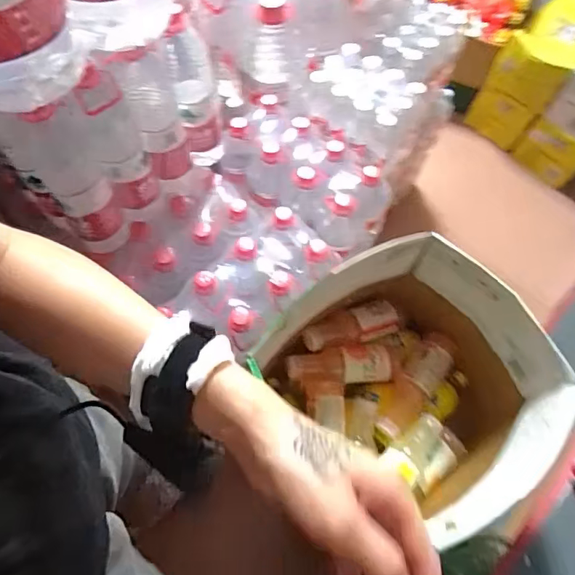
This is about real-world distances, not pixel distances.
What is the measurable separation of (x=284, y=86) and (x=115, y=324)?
875 millimetres

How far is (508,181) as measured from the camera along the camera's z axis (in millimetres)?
1696

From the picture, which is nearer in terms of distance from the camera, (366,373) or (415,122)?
(366,373)

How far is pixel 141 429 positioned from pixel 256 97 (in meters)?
0.89

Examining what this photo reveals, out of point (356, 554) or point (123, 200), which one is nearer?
point (356, 554)

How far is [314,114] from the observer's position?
1.05 m

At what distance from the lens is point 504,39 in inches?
59.21

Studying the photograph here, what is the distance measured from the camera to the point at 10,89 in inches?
20.98

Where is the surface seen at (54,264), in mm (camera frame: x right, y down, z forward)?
(-168, -20, 343)

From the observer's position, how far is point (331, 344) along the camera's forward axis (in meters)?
0.87

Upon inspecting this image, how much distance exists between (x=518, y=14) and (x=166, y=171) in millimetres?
1389

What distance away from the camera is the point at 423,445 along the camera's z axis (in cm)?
85.6

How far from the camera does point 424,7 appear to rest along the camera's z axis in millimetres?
1073

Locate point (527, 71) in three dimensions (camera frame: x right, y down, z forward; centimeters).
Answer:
(78.5, -71.5, 147.7)

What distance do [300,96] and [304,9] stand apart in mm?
195

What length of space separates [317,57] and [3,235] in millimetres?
924

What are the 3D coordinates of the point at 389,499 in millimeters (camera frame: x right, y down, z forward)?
(59, 119, 298)

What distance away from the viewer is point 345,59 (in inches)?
40.95

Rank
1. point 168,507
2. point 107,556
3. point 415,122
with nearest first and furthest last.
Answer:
point 107,556 → point 415,122 → point 168,507

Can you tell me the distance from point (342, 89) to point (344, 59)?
4.63 inches

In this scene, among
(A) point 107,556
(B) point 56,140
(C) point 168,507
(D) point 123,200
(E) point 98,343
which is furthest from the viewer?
(C) point 168,507

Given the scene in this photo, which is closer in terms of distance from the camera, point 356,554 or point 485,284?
point 356,554

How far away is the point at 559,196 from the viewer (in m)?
1.69
